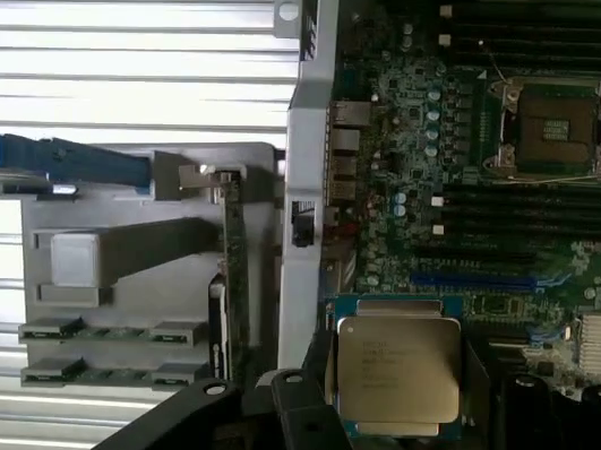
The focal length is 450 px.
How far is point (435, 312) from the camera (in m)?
0.139
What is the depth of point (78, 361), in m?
0.375
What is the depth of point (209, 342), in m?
0.297
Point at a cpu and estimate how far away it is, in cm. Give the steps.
Position in the image: (398, 369)
Endpoints: (393, 435), (397, 296)
Size in the image = sqrt((397 - 393)^2 + (435 - 296)^2) = 139 px
Actual size: about 4.2 cm
Depth = focal length * actual size / size in the image = 450 * 4.2 / 139 = 13.6 cm
